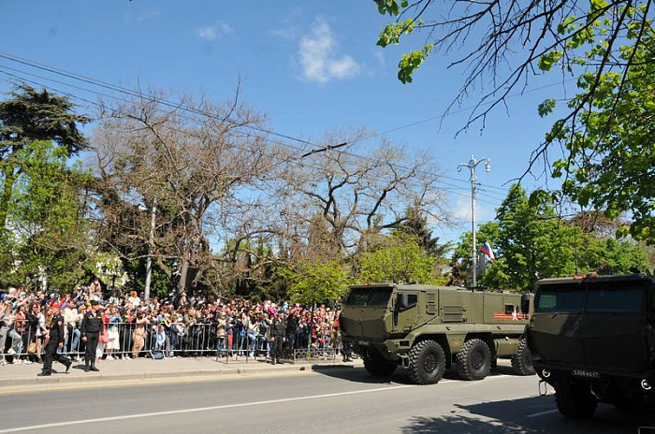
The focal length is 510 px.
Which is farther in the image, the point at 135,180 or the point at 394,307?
the point at 135,180

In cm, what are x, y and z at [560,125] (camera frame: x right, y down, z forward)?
(241, -94, 526)

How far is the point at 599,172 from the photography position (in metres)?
7.96

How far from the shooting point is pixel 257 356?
1806cm

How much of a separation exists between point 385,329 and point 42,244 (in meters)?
17.0

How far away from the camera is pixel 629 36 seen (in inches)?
315

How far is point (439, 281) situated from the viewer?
23.7 m

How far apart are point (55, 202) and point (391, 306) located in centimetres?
1835

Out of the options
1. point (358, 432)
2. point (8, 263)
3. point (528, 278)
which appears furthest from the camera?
point (528, 278)

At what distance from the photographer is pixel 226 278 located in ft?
80.0

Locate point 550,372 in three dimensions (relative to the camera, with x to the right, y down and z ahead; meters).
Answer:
(3.83, 2.68, 8.73)

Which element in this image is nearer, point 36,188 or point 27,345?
point 27,345

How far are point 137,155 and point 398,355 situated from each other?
15781 millimetres

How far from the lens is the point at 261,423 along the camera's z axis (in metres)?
7.87

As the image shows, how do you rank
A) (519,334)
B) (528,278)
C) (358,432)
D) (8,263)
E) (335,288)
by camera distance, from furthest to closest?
(528,278) > (8,263) > (335,288) > (519,334) > (358,432)

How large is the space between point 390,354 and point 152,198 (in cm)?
1441

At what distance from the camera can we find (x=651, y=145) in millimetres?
9047

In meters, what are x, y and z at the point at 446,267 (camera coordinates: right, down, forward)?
(9.64, 4.12, 41.09)

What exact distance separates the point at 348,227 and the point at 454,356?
21848 millimetres

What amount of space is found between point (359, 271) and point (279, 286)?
9677mm

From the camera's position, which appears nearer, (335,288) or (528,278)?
(335,288)

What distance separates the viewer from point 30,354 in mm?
13664

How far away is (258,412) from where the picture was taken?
868 centimetres
